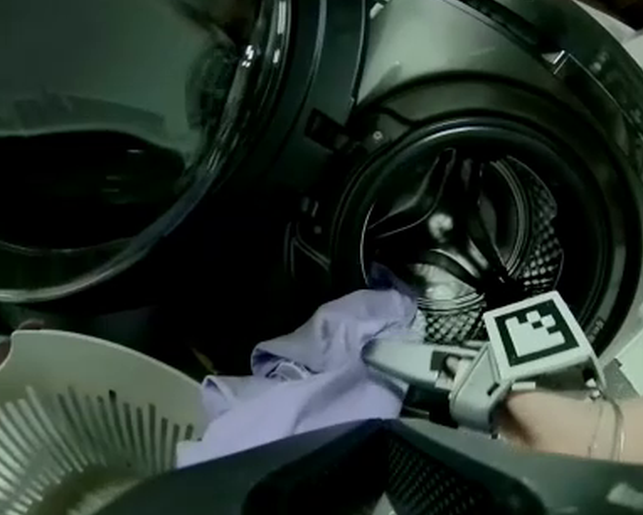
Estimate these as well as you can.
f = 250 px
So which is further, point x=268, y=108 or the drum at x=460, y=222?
The drum at x=460, y=222.
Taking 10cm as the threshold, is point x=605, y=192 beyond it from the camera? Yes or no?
Yes.
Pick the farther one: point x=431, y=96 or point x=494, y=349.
Point x=431, y=96.
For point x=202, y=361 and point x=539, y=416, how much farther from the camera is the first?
Approximately 38.6cm.
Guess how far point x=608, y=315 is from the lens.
Approximately 21.0cm.
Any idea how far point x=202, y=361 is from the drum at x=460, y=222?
Approximately 74.4cm.
